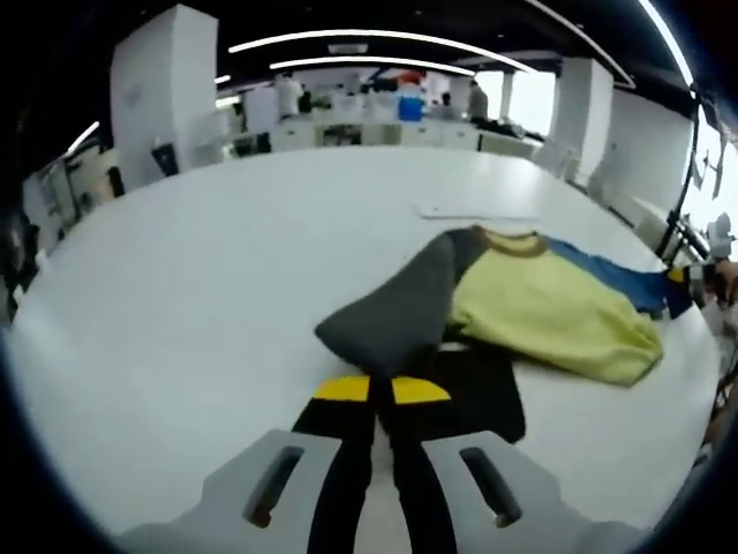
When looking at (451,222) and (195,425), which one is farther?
(451,222)

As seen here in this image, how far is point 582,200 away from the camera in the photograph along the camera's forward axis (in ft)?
1.95

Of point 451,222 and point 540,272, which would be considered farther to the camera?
point 451,222

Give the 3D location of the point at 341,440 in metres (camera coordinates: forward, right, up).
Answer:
(0.062, -0.011, -0.052)

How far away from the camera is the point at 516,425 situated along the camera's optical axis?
13.3 centimetres

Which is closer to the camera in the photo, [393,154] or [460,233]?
[460,233]

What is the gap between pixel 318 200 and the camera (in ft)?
1.41

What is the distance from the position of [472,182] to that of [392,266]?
1.314ft

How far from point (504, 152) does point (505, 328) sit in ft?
10.92

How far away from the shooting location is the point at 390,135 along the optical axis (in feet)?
7.84

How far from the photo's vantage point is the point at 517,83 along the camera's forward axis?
3791 millimetres

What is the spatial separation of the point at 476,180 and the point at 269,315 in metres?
0.58

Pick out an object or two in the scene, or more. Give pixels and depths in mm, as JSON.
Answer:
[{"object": "thin strip", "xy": [479, 212], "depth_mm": 409}, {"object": "sweatshirt", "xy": [542, 312], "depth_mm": 222}, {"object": "wide white table", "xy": [173, 300], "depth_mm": 222}]

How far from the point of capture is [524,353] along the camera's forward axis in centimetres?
18.8

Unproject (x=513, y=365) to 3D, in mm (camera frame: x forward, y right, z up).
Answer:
(180, 120, -83)

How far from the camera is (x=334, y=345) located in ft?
0.41

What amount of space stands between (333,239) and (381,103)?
7.270ft

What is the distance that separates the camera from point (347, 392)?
92 mm
